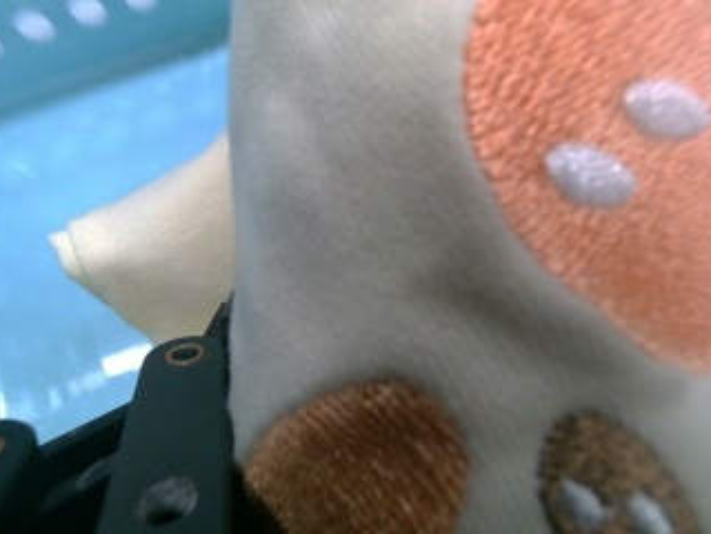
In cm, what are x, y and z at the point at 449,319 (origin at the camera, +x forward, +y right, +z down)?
(5.7, 1.1, 0.6)

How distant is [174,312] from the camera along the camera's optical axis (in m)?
0.134

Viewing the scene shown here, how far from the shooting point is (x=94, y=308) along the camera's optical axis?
0.459ft

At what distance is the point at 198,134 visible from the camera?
0.511 ft

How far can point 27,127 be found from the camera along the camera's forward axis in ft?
0.507

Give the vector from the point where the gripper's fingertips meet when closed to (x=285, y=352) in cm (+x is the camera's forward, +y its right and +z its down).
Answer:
(-4.6, -1.8, 1.0)

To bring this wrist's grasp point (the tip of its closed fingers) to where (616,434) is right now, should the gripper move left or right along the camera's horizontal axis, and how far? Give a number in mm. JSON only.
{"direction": "right", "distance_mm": 21}

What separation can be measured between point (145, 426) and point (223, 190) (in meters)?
0.077

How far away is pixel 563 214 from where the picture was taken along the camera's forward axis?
5.5 centimetres

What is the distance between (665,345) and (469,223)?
27 millimetres

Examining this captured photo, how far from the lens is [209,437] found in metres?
0.067

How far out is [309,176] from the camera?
6.2 centimetres

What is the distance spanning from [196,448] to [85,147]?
0.127 m

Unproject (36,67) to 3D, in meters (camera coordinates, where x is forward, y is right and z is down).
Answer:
(0.146, -0.098, -0.061)

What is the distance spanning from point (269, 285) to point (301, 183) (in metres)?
0.015

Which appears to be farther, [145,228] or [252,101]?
[145,228]

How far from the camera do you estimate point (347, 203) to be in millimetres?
60

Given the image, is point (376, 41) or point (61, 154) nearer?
point (376, 41)

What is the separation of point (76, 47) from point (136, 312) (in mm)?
84

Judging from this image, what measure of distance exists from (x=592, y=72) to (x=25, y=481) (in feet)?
0.283

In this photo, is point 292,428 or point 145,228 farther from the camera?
point 145,228

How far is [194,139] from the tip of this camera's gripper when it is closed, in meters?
0.087

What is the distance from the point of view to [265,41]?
0.208 feet

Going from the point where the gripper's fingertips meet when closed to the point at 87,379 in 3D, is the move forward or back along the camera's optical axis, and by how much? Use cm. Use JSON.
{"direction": "forward", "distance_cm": 2.5}

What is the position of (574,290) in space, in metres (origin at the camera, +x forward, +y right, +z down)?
(0.055, 0.025, 0.003)
